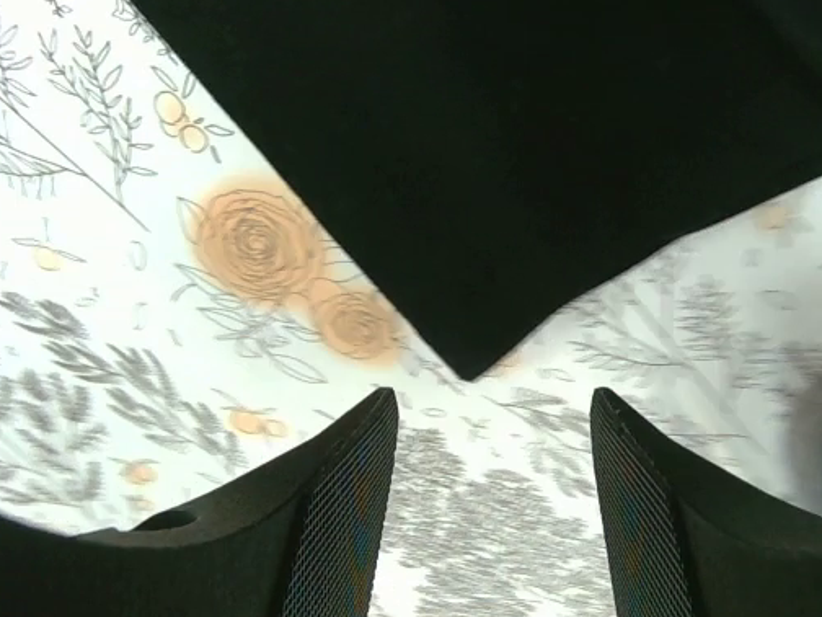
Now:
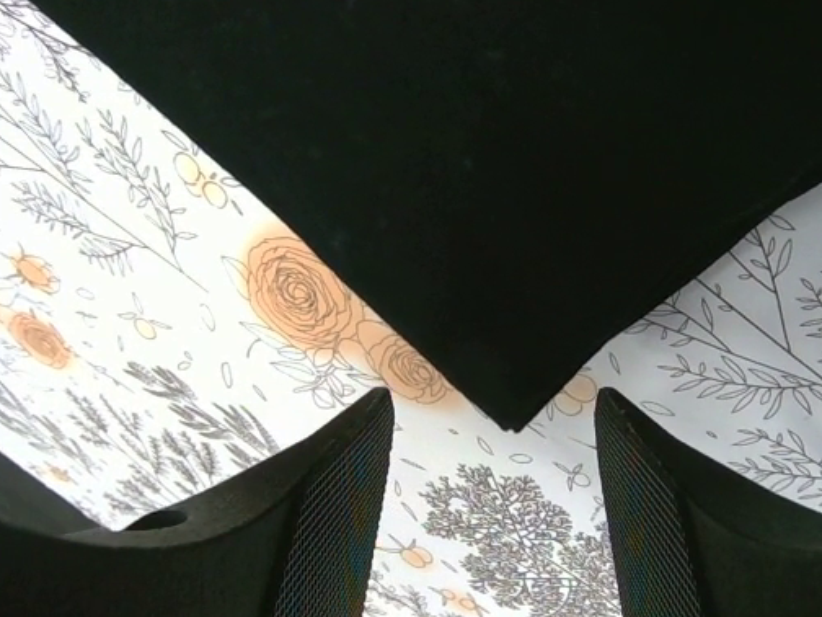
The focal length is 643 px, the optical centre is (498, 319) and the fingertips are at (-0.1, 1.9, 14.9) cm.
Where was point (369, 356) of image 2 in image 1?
[313, 311]
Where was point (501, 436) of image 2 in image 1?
[422, 392]
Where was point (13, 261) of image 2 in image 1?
out of view
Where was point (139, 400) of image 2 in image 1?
[3, 335]
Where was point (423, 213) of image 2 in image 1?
[422, 194]
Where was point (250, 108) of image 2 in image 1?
[279, 73]
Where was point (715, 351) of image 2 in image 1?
[614, 333]
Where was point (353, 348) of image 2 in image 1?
[299, 302]
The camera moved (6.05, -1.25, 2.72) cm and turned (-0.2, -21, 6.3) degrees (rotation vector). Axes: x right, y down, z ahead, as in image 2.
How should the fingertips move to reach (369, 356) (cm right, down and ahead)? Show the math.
Match in image 1: (313, 311)
Lens distortion: small
With the camera's turn undone = (313, 311) rotated by (0.2, 21, -6.3) degrees = (553, 316)
Shift in x = 553 - 369 = 184 px
Pixels from centre = 553 - 498 = 55 px
Depth = (focal length · move right - pixels from centre · move ahead) / shift = (643 · 6.05 - 55 · 2.72) / 184 = (3890.15 - 149.6) / 184 = 3740.55 / 184 = 20.3 cm
Right of the camera = (x - centre x) · depth / focal length = (369 - 498) · 20.3 / 643 = -4.1 cm
Down from the camera = (y - centre y) · depth / focal length = (356 - 319) · 20.3 / 643 = 1.2 cm
From the fingertips = (right, down, depth) - fingertips = (-4.1, 1.2, 20.3) - (-0.1, 1.9, 14.9) = (-4.0, -0.7, 5.4) cm
Would the fingertips close on that exact spot? no
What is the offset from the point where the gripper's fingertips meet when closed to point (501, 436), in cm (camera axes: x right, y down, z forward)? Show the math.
Match in image 1: (422, 392)
Lens distortion: small
With the camera's turn undone = (422, 392) rotated by (0.2, 21, -6.3) degrees = (670, 386)
Shift in x = 670 - 501 = 169 px
Pixels from centre = 670 - 498 = 172 px
Depth = (focal length · move right - pixels from centre · move ahead) / shift = (643 · 6.05 - 172 · 2.72) / 169 = (3890.15 - 467.84) / 169 = 3422.31 / 169 = 20.3 cm
Right of the camera = (x - centre x) · depth / focal length = (501 - 498) · 20.3 / 643 = 0.1 cm
Down from the camera = (y - centre y) · depth / focal length = (436 - 319) · 20.3 / 643 = 3.7 cm
From the fingertips = (right, down, depth) - fingertips = (0.1, 3.7, 20.3) - (-0.1, 1.9, 14.9) = (0.2, 1.8, 5.4) cm
Would the fingertips close on that exact spot? no
